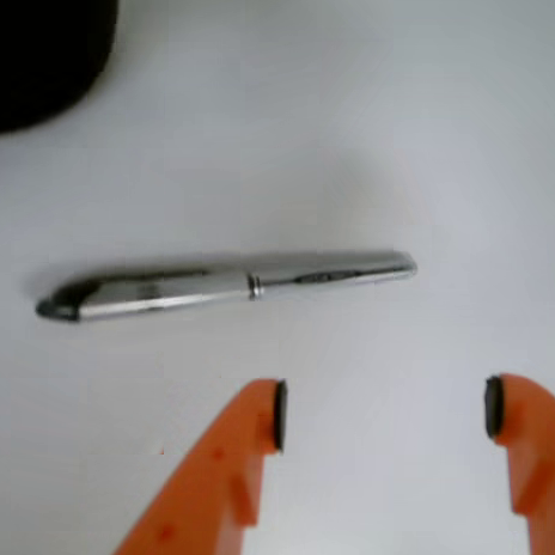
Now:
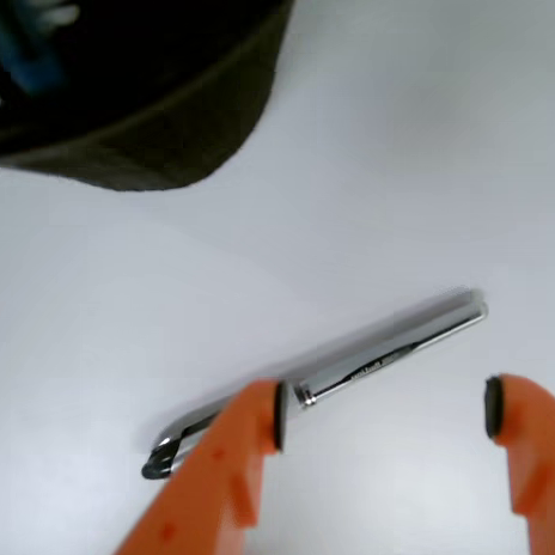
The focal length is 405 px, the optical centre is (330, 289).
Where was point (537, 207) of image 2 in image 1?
[370, 223]
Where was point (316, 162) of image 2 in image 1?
[152, 140]
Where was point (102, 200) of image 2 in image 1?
out of view
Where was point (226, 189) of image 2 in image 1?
[37, 149]
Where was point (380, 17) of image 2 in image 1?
[226, 28]
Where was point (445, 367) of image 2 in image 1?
[290, 375]
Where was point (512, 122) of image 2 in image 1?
[345, 145]
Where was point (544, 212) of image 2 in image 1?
[376, 228]
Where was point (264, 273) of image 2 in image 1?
[77, 250]
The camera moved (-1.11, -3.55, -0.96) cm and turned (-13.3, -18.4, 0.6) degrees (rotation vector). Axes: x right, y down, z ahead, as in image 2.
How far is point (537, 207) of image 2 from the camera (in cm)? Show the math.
Same point in image 1: (370, 223)
Lens distortion: small
Corrected for the turn = (370, 223) rotated by (13.3, 18.4, -0.6) degrees = (518, 107)
Parallax in y = 107 − 207 = -100 px
Pixels from centre = 107 − 289 = -182 px
Depth = (focal length × move down − pixels from centre × move ahead) ÷ parallax = (405 × (-3.55) − (-182) × (-0.96)) ÷ (-100) = (-1437.75 − 174.72) ÷ (-100) = -1612.47 ÷ (-100) = 16.1 cm
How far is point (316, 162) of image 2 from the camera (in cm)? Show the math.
Same point in image 1: (152, 140)
Lens distortion: small
Corrected for the turn = (152, 140) rotated by (13.3, 18.4, -0.6) degrees = (279, 42)
Parallax in y = 42 − 162 = -120 px
Pixels from centre = 42 − 289 = -247 px
Depth = (focal length × move down − pixels from centre × move ahead) ÷ parallax = (405 × (-3.55) − (-247) × (-0.96)) ÷ (-120) = (-1437.75 − 237.12) ÷ (-120) = -1674.87 ÷ (-120) = 14.0 cm
